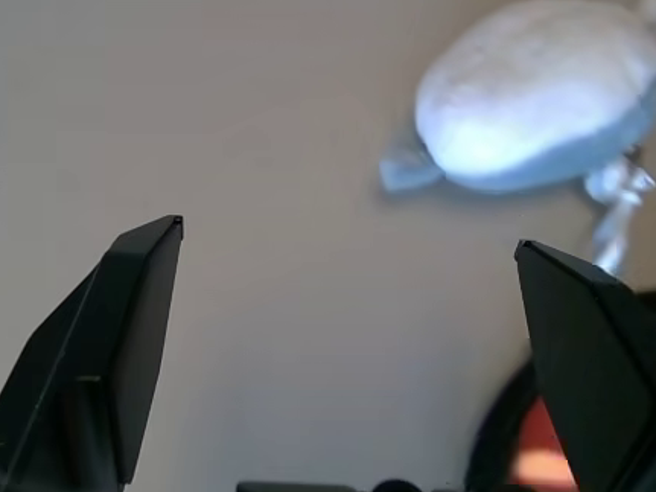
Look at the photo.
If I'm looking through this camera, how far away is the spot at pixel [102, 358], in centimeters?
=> Depth: 8.0 centimeters.
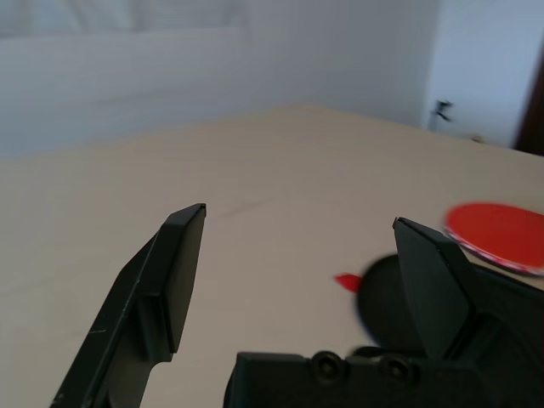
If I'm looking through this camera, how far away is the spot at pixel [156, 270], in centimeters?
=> Depth: 8.4 centimeters.
